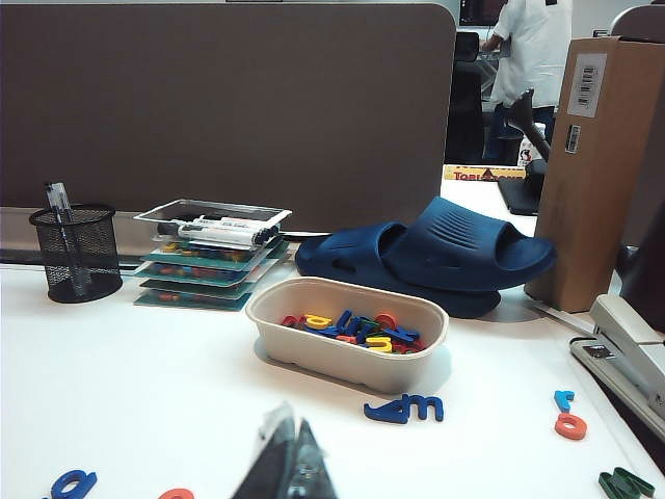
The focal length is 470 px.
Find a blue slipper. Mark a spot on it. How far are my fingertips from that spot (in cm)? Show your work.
Where the fingertips would meet: at (294, 432), depth ≈ 9.6 cm
Blue slipper: at (455, 248), depth ≈ 51.9 cm
Forward = object depth - fingertip depth = 51.9 - 9.6 = 42.3 cm
Right of the fingertips ≈ 13.7 cm
Down from the fingertips ≈ -3.6 cm
Straight-line distance = √(forward² + right² + down²) = √(42.3² + 13.7² + (-3.6)²) = 44.6 cm
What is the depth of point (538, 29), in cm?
311.2
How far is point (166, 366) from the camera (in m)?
0.446
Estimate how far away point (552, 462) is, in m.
0.340
